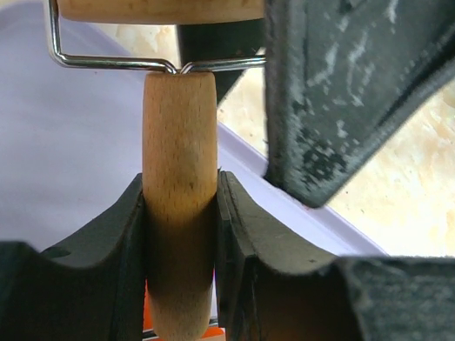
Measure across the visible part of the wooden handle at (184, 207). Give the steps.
True size ≈ 2.0 cm
Edges: (146, 207), (212, 207)
Size in pixels = 212 - 146 = 66 px
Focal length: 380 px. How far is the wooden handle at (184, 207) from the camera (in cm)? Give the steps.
Depth = focal length * true size / size in pixels = 380 * 2.0 / 66 = 11.5 cm
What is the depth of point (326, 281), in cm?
4.0
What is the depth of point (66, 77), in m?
0.225
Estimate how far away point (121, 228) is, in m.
0.091
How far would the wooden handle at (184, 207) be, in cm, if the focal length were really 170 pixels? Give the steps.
Depth = focal length * true size / size in pixels = 170 * 2.0 / 66 = 5.2 cm
